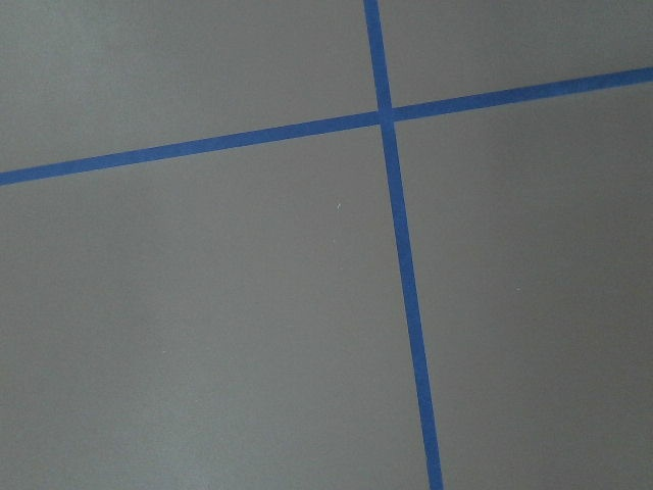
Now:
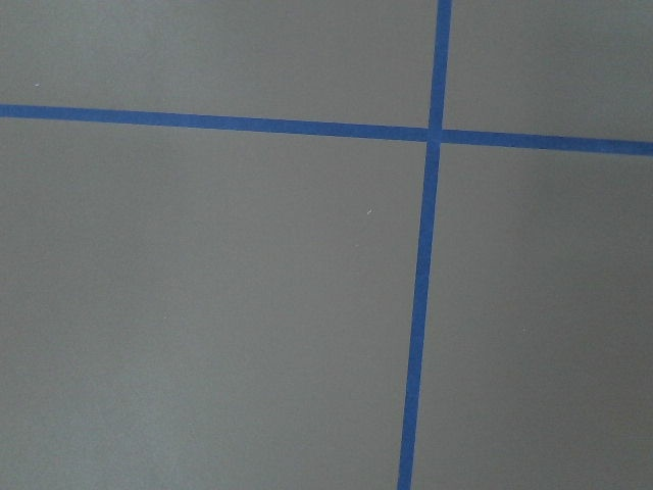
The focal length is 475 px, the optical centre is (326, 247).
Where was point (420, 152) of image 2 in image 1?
[376, 136]
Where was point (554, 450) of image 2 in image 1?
[573, 401]
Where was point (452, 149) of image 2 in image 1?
[407, 126]
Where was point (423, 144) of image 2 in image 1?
[377, 127]
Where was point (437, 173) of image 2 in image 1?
[397, 152]
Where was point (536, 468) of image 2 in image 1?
[559, 422]
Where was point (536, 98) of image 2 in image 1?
[479, 56]
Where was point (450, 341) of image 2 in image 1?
[446, 315]
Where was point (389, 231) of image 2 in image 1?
[362, 220]
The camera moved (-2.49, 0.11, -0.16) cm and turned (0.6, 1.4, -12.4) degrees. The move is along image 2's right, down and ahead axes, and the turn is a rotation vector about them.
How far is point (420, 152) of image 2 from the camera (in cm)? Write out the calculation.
In image 1: (376, 136)
Lens distortion: small
With the camera's turn undone = (376, 136) rotated by (-0.6, -1.4, 12.4) degrees = (386, 154)
Shift in x = 386 − 420 = -34 px
Pixels from centre = 386 − 326 = 60 px
Depth = (focal length × move right − pixels from centre × move ahead) / shift = (475 × (-2.49) − 60 × (-0.16)) / (-34) = (-1182.75 − (-9.6)) / (-34) = -1173.15 / (-34) = 34.5 cm
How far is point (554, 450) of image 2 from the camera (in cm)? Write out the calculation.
In image 1: (573, 401)
Lens distortion: small
With the camera's turn undone = (573, 401) rotated by (-0.6, -1.4, 12.4) degrees = (521, 453)
Shift in x = 521 − 554 = -33 px
Pixels from centre = 521 − 326 = 195 px
Depth = (focal length × move right − pixels from centre × move ahead) / shift = (475 × (-2.49) − 195 × (-0.16)) / (-33) = (-1182.75 − (-31.2)) / (-33) = -1151.55 / (-33) = 34.9 cm
